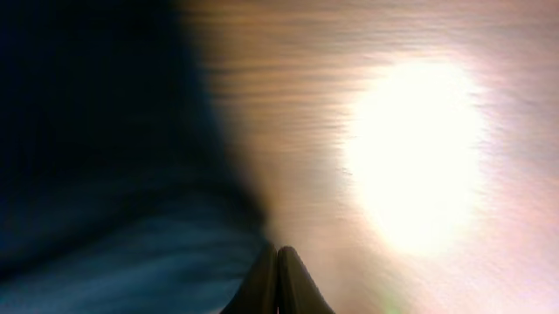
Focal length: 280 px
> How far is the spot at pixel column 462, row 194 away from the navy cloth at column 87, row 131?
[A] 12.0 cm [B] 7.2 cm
A
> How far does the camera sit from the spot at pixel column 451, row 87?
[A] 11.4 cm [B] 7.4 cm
B
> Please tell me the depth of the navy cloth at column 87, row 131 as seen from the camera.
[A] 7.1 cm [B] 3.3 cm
A
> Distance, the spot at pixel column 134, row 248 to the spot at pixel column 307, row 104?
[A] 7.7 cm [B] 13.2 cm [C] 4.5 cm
A
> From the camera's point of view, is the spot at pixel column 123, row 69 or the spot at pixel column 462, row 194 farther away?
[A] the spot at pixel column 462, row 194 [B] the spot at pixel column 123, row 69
A
